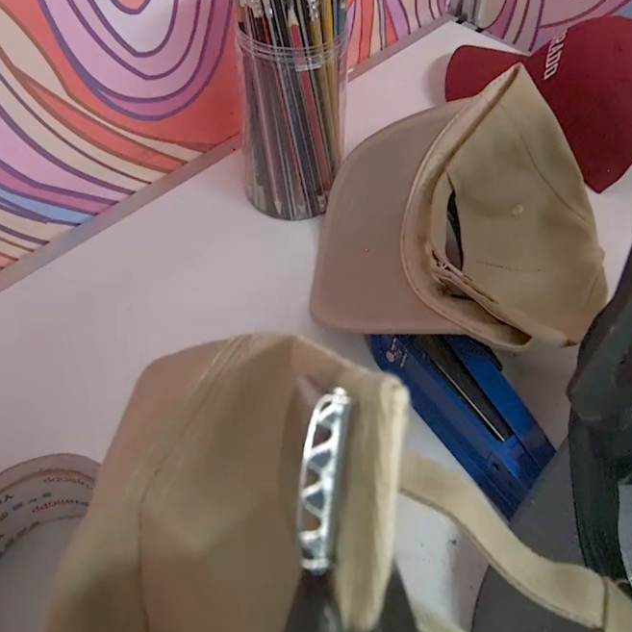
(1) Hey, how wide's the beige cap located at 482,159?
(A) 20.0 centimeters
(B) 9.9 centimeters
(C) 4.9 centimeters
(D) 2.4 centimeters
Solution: A
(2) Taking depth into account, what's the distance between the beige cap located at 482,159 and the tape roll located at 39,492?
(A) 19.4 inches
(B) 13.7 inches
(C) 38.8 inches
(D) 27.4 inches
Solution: B
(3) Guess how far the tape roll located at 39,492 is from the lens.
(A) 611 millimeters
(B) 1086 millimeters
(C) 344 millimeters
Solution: C
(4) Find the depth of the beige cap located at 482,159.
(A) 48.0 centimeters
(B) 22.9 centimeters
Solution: A
